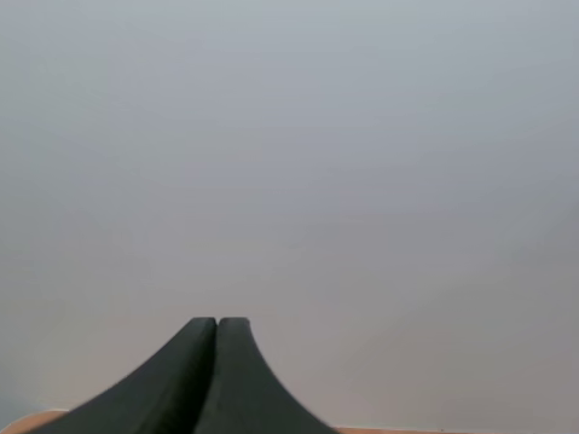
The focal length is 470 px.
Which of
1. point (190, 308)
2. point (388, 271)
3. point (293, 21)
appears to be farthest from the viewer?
point (190, 308)

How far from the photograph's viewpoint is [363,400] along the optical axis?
0.510 meters

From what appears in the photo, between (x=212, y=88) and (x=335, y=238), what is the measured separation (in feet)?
0.556

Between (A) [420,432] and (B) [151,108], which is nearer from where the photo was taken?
(B) [151,108]

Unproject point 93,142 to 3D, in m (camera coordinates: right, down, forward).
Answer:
(-0.175, -0.067, 0.412)

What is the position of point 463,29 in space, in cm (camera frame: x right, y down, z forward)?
(13.1, -14.2, 35.9)

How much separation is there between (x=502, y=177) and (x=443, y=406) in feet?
0.844

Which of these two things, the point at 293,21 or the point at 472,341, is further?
the point at 472,341

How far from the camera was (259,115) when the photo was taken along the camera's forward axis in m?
0.394

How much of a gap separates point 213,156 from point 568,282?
33.4cm

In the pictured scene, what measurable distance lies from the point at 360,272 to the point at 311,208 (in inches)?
3.13

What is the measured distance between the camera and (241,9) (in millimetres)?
364

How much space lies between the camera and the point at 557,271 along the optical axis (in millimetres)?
422

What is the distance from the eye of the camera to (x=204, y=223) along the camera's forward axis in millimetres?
437

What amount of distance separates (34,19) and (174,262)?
24.4cm

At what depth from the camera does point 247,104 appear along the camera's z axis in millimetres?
391

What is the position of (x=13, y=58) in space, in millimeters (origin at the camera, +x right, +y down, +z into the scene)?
(-234, -135, 387)

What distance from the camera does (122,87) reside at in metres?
0.390

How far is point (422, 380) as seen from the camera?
491 mm

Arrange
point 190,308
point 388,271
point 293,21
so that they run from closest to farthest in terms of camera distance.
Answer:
point 293,21 < point 388,271 < point 190,308

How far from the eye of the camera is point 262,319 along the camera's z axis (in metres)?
0.480

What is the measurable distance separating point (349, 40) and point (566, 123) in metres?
0.182

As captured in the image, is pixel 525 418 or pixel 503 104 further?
pixel 525 418
